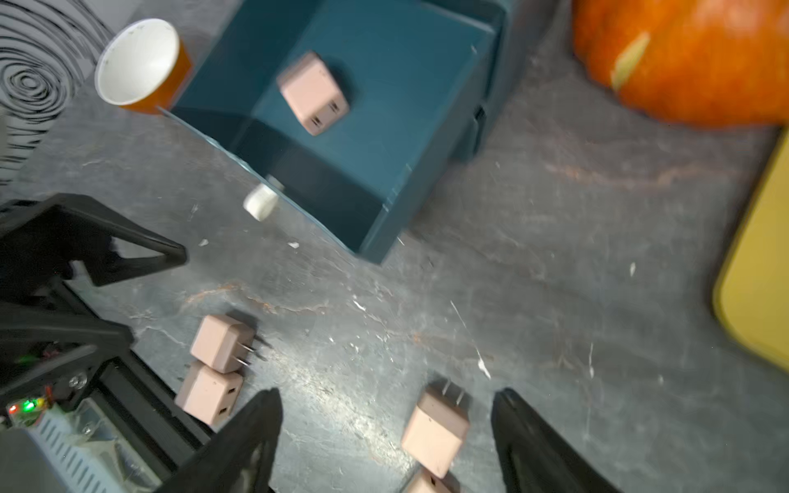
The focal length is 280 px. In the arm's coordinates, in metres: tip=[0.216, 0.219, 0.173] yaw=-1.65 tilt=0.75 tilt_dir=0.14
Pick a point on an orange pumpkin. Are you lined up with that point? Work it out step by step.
Orange pumpkin: at (691, 60)
Spot straight below the gripper: (423, 354)
Error right in the picture ≈ 0.192 m
Error up in the picture ≈ 0.185 m
Picture right, in the arm's axes = (cos(yaw), sin(yaw)) = (cos(-1.65), sin(-1.65)) = (-0.079, -0.997)
Picture up, in the arm's axes = (-sin(yaw), cos(yaw)) = (0.997, -0.079)
Move = error right * picture right + error up * picture up = 0.192 * (-0.079, -0.997) + 0.185 * (0.997, -0.079) = (0.169, -0.206) m
New position = tip + move = (0.216, 0.219) + (0.169, -0.206) = (0.385, 0.013) m
Length of the move = sqrt(0.169^2 + (-0.206)^2) = 0.266 m
Lined up (within 0.02 m)? 0.266 >= 0.02, so no
